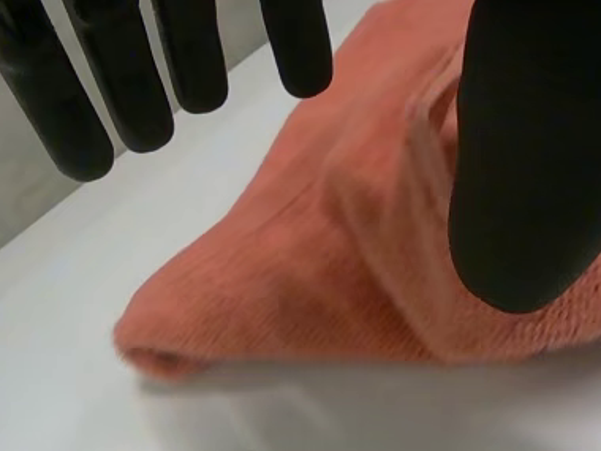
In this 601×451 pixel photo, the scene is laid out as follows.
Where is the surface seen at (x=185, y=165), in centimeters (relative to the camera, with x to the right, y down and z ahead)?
(-9.7, -5.1, 52.2)

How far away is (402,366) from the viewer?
207 mm

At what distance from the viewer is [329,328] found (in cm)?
21.4

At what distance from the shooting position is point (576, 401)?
0.536 feet

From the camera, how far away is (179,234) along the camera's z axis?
0.41 meters

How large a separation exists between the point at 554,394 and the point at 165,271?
0.16m

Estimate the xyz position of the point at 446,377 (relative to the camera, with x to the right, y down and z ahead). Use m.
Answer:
(0.045, 0.047, 0.193)

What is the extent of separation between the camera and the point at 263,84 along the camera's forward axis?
59.4 cm

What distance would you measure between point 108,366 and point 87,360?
0.02m

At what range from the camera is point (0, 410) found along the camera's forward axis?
343 mm

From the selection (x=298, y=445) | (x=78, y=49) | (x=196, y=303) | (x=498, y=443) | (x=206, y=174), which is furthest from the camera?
(x=78, y=49)

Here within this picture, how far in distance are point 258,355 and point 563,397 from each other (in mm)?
111

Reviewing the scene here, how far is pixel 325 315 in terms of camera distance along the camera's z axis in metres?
0.21

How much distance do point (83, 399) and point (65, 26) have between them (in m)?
0.45

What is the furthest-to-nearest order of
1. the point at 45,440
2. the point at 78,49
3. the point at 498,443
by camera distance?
1. the point at 78,49
2. the point at 45,440
3. the point at 498,443

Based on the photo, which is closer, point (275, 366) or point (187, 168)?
point (275, 366)

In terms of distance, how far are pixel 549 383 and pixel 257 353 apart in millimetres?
106

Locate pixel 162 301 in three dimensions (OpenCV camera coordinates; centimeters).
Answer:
(-5.7, 3.1, 25.5)

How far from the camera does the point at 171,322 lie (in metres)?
0.25

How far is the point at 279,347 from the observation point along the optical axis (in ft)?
0.74

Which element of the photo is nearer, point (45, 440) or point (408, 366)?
point (408, 366)

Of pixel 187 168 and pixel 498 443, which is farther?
pixel 187 168

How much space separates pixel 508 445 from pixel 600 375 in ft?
0.10
